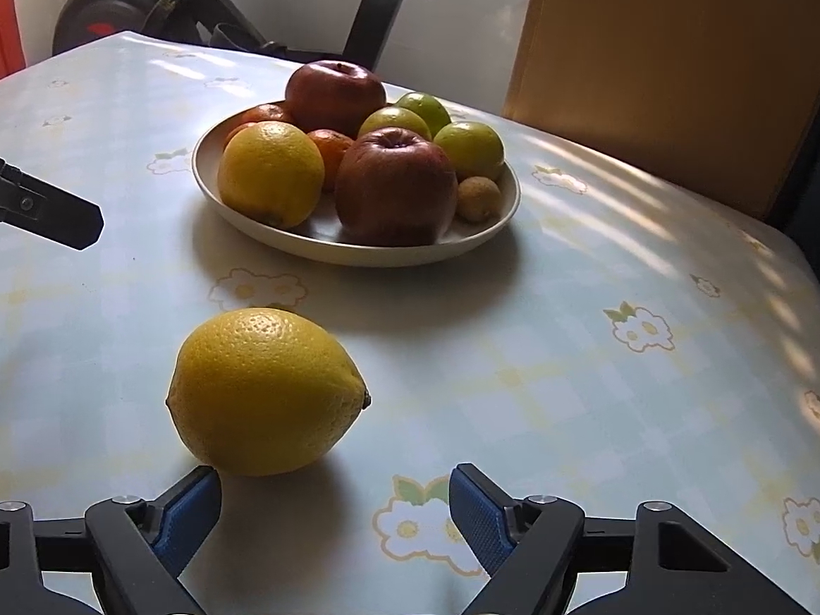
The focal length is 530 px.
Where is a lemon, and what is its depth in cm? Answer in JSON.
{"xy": [263, 393], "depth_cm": 15.2}
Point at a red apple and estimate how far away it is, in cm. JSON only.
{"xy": [396, 183], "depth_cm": 23.7}
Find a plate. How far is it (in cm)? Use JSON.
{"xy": [322, 243], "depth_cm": 23.7}
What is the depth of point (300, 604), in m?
0.15
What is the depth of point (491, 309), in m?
0.26
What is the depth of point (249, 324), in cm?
16.1
